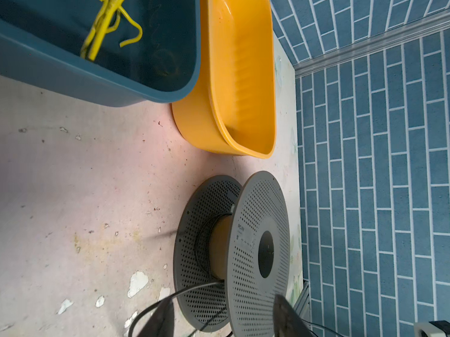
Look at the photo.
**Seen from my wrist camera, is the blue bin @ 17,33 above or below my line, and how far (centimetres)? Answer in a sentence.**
The TCP, moving up or down in the tool frame to center on the blue bin @ 17,33, needs to go 10.2 cm up.

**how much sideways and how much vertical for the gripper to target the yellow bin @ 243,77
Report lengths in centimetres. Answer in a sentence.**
Pointing the fingers straight at the yellow bin @ 243,77 calls for a shift of 3.8 cm right and 9.0 cm up.

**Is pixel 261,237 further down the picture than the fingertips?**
No.

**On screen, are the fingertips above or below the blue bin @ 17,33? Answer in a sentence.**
The fingertips appear below the blue bin @ 17,33 in the 2D image.

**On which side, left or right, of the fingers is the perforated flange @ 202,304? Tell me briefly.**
The perforated flange @ 202,304 is positioned to the gripper's left.

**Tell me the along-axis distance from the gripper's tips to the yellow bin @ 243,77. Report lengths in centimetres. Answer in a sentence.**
Measured along the approach axis, the fingertips are short of the yellow bin @ 243,77 by 30.8 cm.

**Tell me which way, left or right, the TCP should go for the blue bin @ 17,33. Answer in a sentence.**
In this image, the blue bin @ 17,33 sits on the gripper's left.

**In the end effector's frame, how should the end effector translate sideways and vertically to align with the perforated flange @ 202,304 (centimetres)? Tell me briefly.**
The gripper should go 2.1 cm left and 14.5 cm down.

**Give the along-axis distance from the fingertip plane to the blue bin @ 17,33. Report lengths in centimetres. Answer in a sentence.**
The along-axis distance from the fingertips to the blue bin @ 17,33 works out to 2.9 cm.

